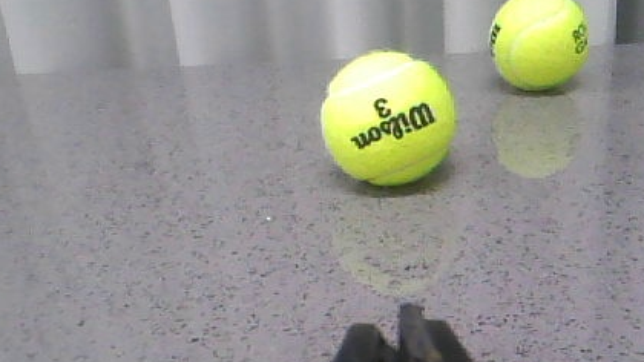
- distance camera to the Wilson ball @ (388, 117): 35.2 centimeters.
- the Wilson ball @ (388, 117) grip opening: 6.6 centimeters.
